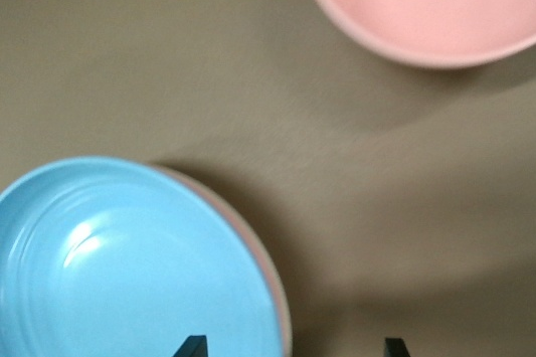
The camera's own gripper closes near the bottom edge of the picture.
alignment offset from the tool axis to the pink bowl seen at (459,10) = Right 8.0 cm / up 15.8 cm.
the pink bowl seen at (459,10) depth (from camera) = 19.8 cm.
